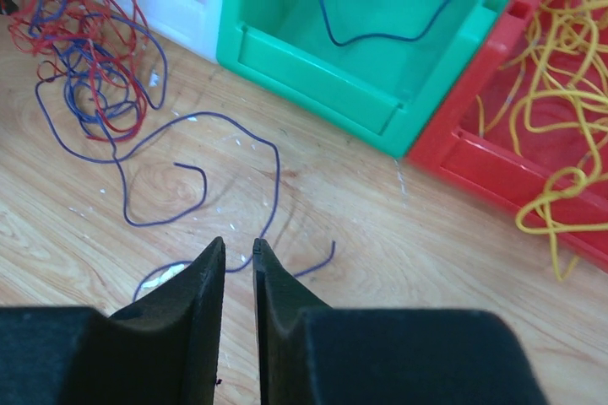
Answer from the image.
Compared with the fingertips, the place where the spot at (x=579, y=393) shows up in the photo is lower.
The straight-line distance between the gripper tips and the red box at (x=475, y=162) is 11.8 centimetres.
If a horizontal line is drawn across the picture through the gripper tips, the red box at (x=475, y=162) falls above it.
